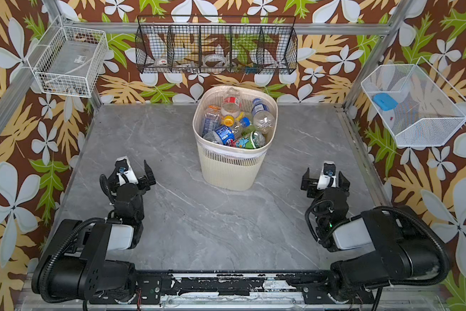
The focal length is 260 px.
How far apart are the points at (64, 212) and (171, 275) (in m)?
0.442
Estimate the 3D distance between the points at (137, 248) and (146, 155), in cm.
36.1
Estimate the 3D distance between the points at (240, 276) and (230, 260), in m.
0.052
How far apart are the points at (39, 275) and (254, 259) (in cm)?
59.2
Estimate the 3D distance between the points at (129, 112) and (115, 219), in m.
0.605
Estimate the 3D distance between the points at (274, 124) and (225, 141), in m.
0.150
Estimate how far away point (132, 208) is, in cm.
69.2
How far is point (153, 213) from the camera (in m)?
0.917
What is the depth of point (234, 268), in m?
0.799
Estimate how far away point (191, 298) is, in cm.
74.6
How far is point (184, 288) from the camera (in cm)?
76.8
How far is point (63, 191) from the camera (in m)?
0.983
